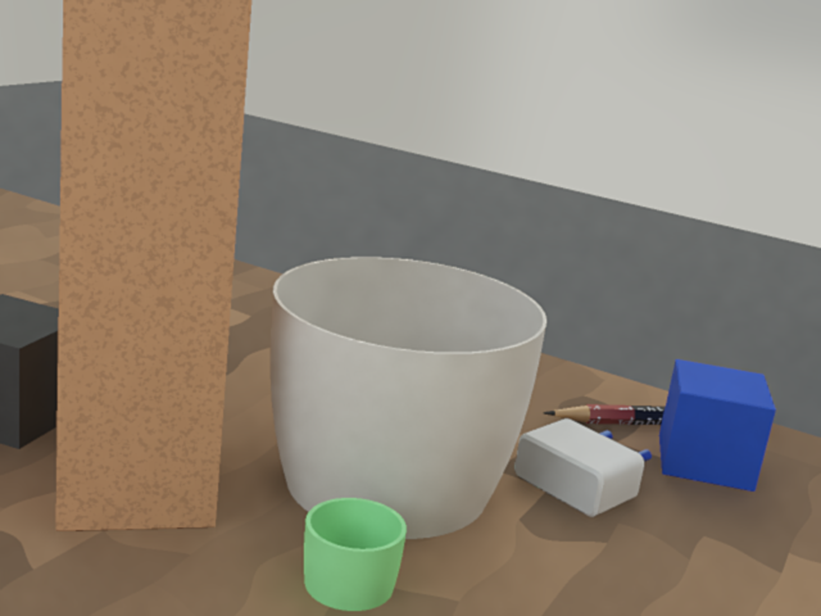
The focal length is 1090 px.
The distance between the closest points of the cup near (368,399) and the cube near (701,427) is 2.7 inches.
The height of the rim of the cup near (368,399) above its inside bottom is 2.5 inches.
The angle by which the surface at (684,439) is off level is 90°.
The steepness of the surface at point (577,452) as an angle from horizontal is 1°.
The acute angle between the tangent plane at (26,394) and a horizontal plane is 90°.
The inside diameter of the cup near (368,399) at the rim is 3.7 inches.
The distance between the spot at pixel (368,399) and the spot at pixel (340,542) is 1.9 inches.
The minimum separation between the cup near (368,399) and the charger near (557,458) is 0.4 inches.
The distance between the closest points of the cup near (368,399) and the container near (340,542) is 0.3 inches.
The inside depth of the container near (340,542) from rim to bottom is 0.7 inches.
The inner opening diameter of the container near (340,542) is 1.1 inches.
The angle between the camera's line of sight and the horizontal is 20°.
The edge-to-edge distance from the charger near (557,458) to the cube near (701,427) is 0.3 inches.
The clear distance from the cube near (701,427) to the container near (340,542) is 5.5 inches.
